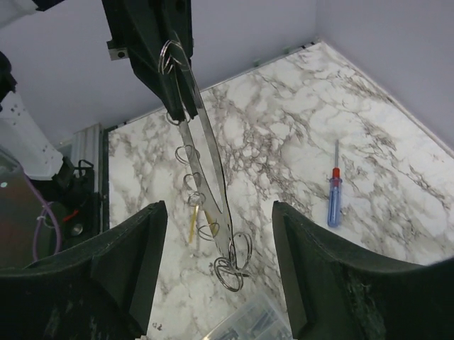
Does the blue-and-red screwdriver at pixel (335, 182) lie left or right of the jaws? right
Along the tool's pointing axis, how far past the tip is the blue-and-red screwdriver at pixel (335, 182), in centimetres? 24.5
